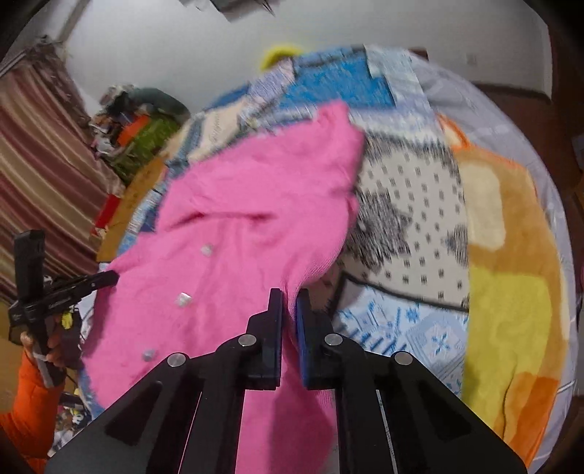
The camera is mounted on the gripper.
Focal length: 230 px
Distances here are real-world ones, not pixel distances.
distance between pixel (134, 375) and pixel (99, 178) = 2019 mm.
pixel (140, 151) camera depth = 1306 mm.
real distance pixel (401, 242) to pixel (301, 104) = 318 mm.
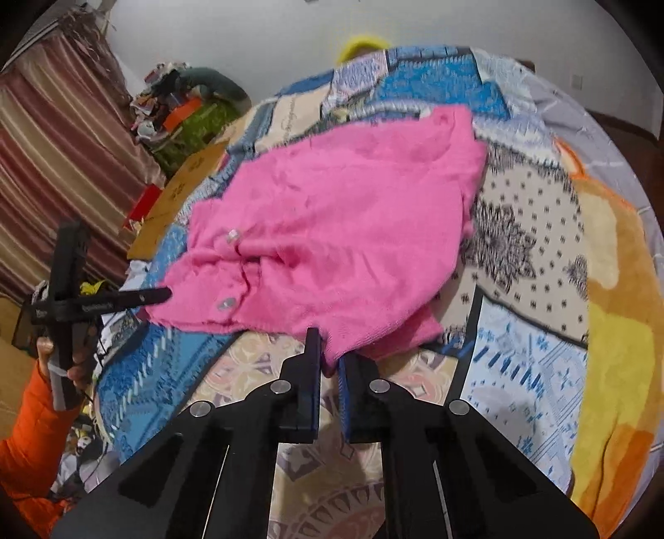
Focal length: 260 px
distance between pixel (201, 256) and pixel (206, 164) = 718 mm.
pixel (365, 325) camera depth = 118 mm.
real distance pixel (506, 147) to pixel (163, 437) = 377 mm.
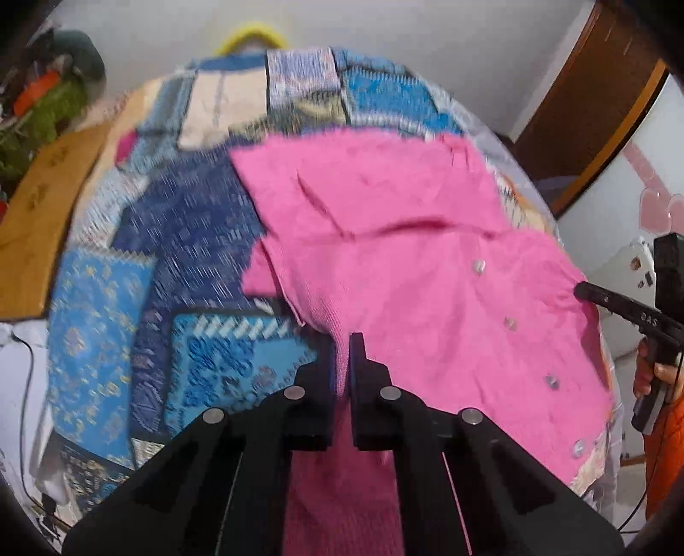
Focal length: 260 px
distance between pixel (408, 305) and pixel (210, 199) = 207 mm.
pixel (408, 305) camera depth = 166 mm.
real distance pixel (161, 183) to pixel (172, 190) = 25 mm.
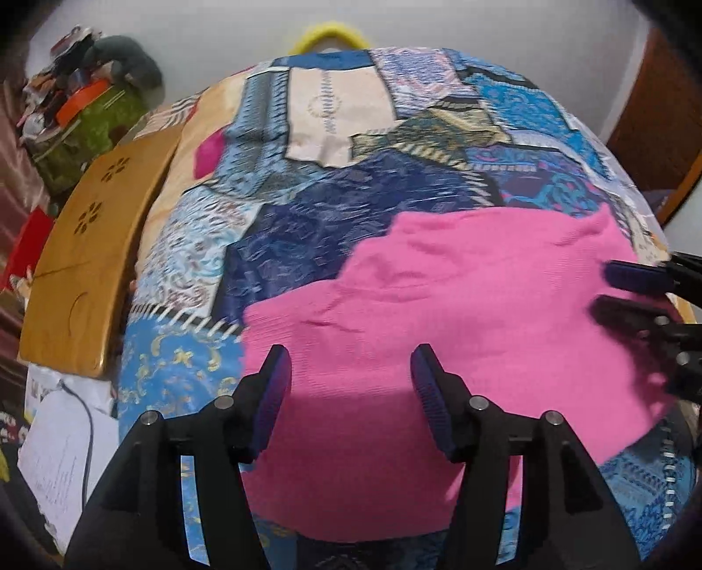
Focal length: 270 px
distance between pixel (554, 165) and pixel (505, 320) = 263 mm.
pixel (285, 259) camera depth = 197 mm.
real distance pixel (285, 259) to pixel (393, 305) = 102 mm.
